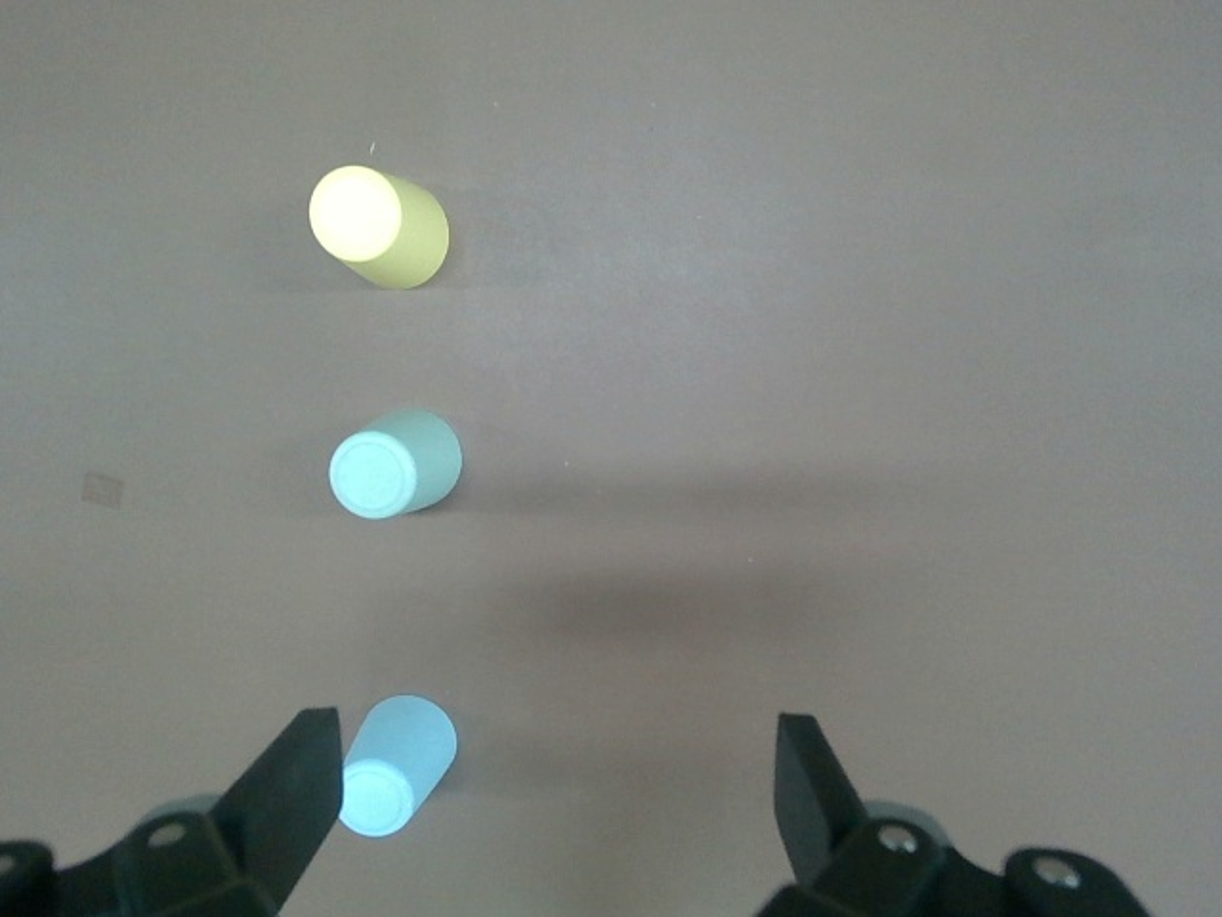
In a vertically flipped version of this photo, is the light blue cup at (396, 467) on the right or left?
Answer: left
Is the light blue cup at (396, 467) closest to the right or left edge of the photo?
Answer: left
